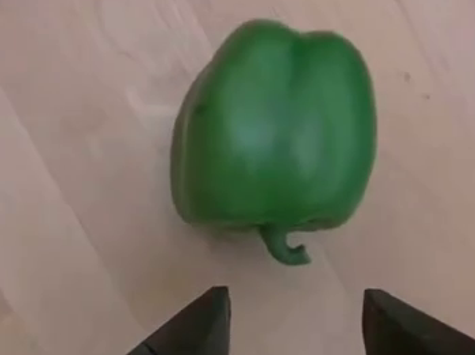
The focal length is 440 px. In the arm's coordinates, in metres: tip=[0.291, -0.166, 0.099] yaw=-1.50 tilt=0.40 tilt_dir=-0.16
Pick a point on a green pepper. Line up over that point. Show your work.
Green pepper: at (275, 123)
Where the gripper would land: (261, 277)
Error right in the image ~ -0.003 m
Error up in the image ~ 0.054 m
Image right, in the arm's axes = (cos(yaw), sin(yaw)) = (cos(-1.50), sin(-1.50)) = (0.071, -0.997)
Image up, in the arm's axes = (-sin(yaw), cos(yaw)) = (0.997, 0.071)
Move = error right * image right + error up * image up = -0.003 * (0.071, -0.997) + 0.054 * (0.997, 0.071) = (0.054, 0.007) m
New position = tip + move = (0.291, -0.166) + (0.054, 0.007) = (0.345, -0.159) m
Distance to move = sqrt(0.054**2 + 0.007**2) = 0.054 m
Lined up before the move (within 0.02 m)? 0.054 >= 0.02, so no
